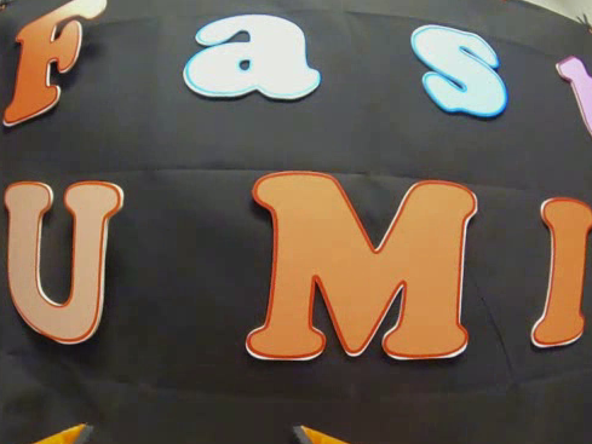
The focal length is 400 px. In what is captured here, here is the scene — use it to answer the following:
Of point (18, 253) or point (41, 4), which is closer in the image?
point (18, 253)

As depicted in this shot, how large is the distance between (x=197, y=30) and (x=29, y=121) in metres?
0.40

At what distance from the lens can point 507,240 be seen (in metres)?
0.64

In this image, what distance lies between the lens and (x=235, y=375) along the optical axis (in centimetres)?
57.5

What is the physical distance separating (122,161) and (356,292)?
455 mm

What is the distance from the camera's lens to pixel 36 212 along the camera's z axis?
22.94 inches

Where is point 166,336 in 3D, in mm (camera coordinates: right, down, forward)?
(-205, 210, 572)

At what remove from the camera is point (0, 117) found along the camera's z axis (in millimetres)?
632

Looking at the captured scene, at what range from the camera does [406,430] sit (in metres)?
0.59

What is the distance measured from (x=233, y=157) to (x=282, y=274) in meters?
0.23

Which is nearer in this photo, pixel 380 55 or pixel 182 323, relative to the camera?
pixel 182 323

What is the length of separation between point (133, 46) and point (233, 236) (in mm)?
475

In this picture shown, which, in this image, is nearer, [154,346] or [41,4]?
[154,346]

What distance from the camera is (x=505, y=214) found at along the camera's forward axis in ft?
2.12

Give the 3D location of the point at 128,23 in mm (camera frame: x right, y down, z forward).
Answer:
(-306, -483, 655)

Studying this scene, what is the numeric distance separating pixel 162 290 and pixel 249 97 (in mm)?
403

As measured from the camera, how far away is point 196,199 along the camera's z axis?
60.1 centimetres

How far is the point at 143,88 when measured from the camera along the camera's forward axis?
24.74 inches

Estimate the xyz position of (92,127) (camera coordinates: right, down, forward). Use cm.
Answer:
(-35.4, -20.7, 61.4)

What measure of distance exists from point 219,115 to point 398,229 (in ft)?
1.19

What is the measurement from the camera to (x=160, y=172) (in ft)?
1.97
